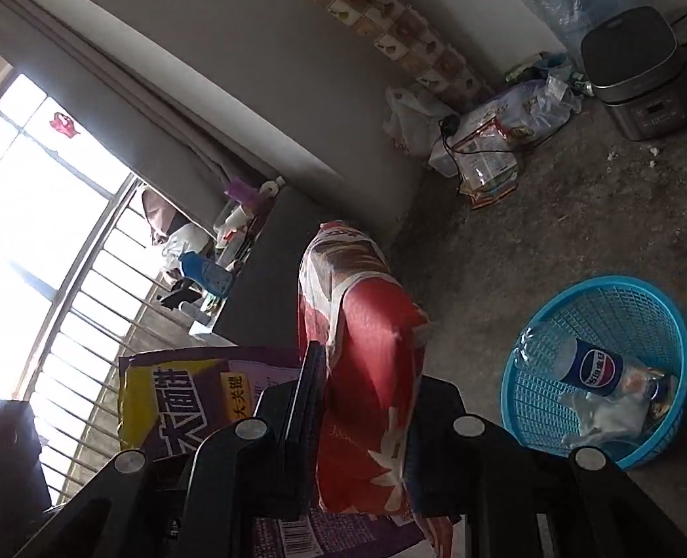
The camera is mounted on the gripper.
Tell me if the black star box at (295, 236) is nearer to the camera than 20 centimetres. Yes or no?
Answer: No black star box in this image.
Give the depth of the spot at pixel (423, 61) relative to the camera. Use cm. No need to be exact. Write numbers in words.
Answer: One hundred twenty-three centimetres.
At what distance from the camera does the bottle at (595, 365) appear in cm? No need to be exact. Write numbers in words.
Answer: Forty-three centimetres.
